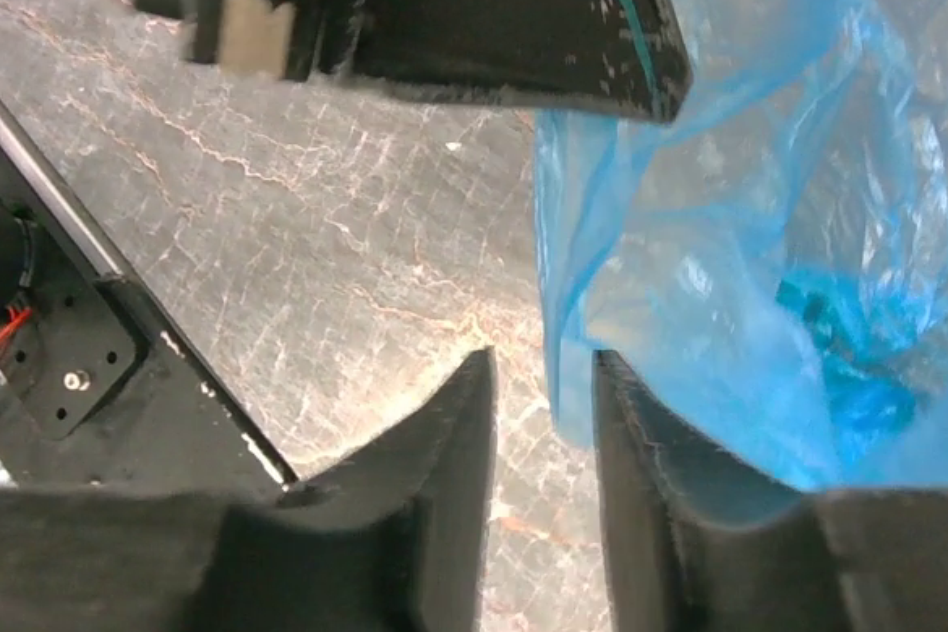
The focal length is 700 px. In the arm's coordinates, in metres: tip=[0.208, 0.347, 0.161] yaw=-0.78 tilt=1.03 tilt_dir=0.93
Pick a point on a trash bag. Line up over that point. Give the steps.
Trash bag: pixel (900, 263)
Going straight down, the gripper lands at: (628, 371)
Offset right in the image ≈ 0.106 m
Offset up in the image ≈ 0.040 m
Image right, in the arm's axes = (cos(yaw), sin(yaw)) = (cos(-0.78), sin(-0.78)) = (0.711, -0.703)
Image up, in the arm's axes = (-sin(yaw), cos(yaw)) = (0.703, 0.711)
Move = offset right × image right + offset up × image up = 0.106 × (0.711, -0.703) + 0.040 × (0.703, 0.711) = (0.103, -0.046) m
New position = tip + move = (0.208, 0.347) + (0.103, -0.046) = (0.311, 0.301) m
Distance to move = √(0.103² + (-0.046)²) = 0.113 m
Lined up to begin with (within 0.02 m)? 0.113 ≥ 0.02, so no
